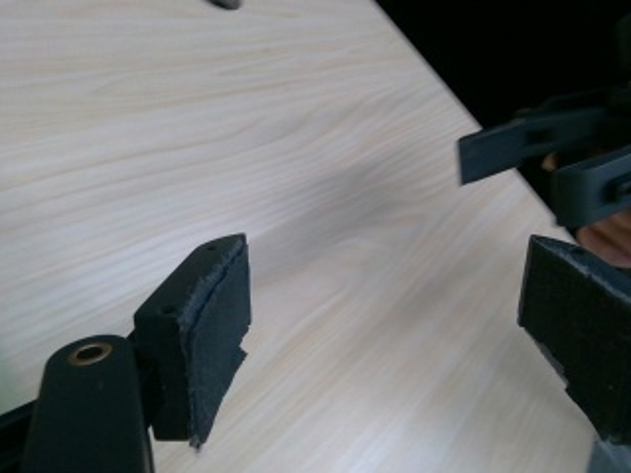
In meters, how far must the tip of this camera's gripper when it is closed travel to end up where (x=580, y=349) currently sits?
0.050

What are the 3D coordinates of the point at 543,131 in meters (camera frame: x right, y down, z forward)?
(0.123, -0.057, 0.221)

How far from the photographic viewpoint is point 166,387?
0.071 metres

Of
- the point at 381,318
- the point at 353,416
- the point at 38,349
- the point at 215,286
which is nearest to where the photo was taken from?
the point at 215,286

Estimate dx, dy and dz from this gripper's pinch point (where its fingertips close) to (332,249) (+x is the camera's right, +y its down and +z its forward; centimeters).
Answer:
(-0.6, 0.2, 19.5)

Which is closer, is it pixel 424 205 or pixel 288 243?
pixel 288 243

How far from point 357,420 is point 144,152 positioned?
0.209 metres

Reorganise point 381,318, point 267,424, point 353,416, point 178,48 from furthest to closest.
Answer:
point 178,48 → point 381,318 → point 353,416 → point 267,424

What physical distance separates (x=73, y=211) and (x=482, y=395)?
11.40 inches

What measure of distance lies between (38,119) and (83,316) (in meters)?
0.121

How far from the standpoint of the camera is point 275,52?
0.394 m

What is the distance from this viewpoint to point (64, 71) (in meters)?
0.277

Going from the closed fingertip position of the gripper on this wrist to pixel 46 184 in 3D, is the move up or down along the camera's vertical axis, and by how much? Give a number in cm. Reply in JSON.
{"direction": "up", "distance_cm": 3.5}

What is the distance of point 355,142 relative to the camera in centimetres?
38.4

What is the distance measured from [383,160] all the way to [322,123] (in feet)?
0.215

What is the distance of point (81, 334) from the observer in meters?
0.208

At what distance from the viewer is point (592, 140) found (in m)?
0.216

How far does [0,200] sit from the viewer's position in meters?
0.222

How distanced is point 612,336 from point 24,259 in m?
0.237

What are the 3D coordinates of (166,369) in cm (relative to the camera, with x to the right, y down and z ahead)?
(-2.4, 2.1, 7.0)

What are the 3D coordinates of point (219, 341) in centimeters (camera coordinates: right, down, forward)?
(-1.8, 2.0, 8.2)

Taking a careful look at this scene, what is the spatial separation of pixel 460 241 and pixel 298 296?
0.185 meters

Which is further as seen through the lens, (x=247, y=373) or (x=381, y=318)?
(x=381, y=318)

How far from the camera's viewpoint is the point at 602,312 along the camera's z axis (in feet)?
0.229

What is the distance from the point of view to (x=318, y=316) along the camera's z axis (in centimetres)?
27.4

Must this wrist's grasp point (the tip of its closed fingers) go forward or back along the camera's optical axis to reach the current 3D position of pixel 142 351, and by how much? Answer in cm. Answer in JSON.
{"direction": "back", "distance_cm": 4.2}
